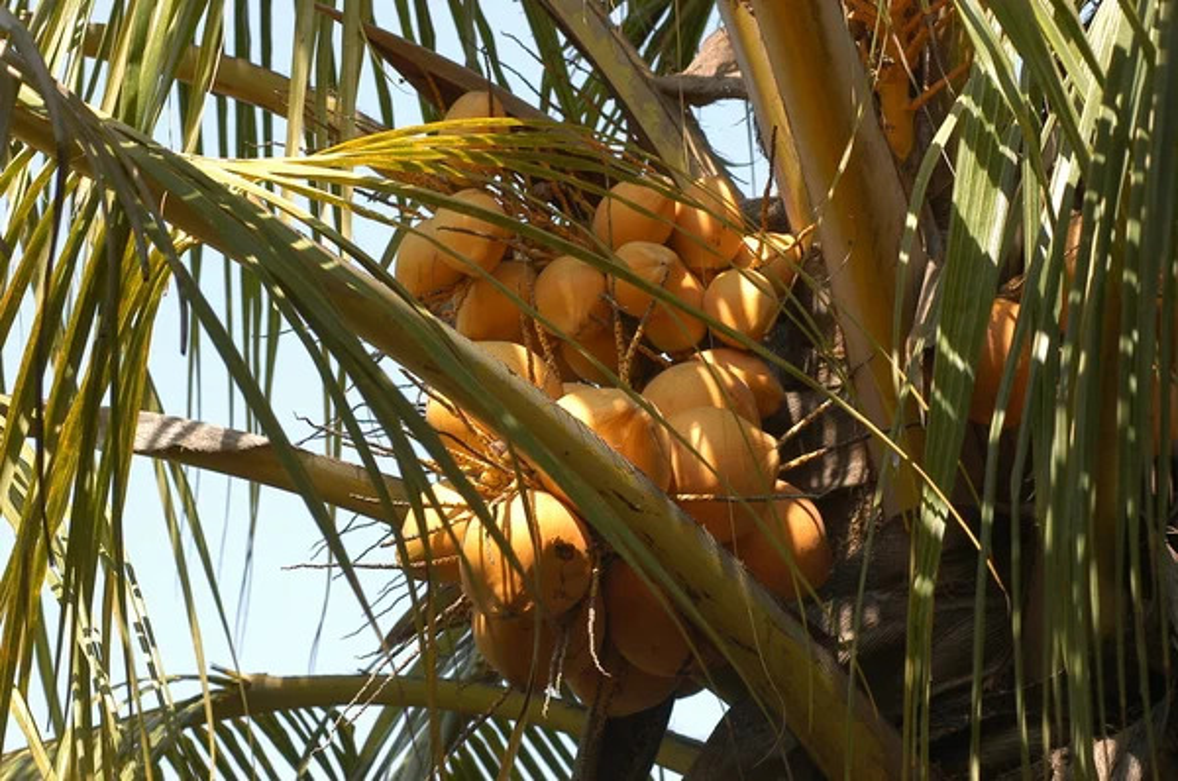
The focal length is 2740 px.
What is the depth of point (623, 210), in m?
3.97
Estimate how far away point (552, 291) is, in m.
3.84
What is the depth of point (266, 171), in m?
2.86
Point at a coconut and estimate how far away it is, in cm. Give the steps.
Pixel: (533, 556)
Edges: (464, 591), (586, 530)
Span in pixels = sqrt((586 - 464)**2 + (591 - 530)**2) = 136 px
Physical span ~ 17.3 cm
Depth = focal length * physical span / span in pixels = 2740 * 17.3 / 136 = 348.5 cm
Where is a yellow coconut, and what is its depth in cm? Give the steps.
Pixel: (542, 650)
Edges: (480, 650), (603, 636)
Span in pixels = sqrt((603 - 480)**2 + (650 - 636)**2) = 124 px
Physical span ~ 16.6 cm
Depth = focal length * physical span / span in pixels = 2740 * 16.6 / 124 = 366.8 cm
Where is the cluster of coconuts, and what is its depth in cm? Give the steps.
Pixel: (648, 428)
Edges: (607, 711), (619, 187)
Span in pixels = sqrt((619 - 607)**2 + (711 - 187)**2) = 524 px
Physical span ~ 70.4 cm
Depth = focal length * physical span / span in pixels = 2740 * 70.4 / 524 = 368.1 cm
